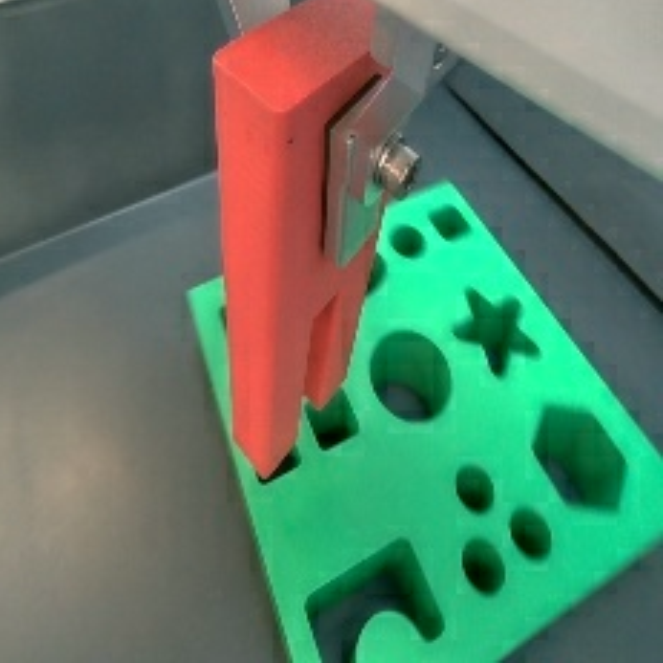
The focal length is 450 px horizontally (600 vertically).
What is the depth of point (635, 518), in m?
0.24
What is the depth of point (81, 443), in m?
0.32
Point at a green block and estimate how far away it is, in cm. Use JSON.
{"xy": [472, 477], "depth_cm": 26.0}
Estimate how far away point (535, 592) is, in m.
0.22
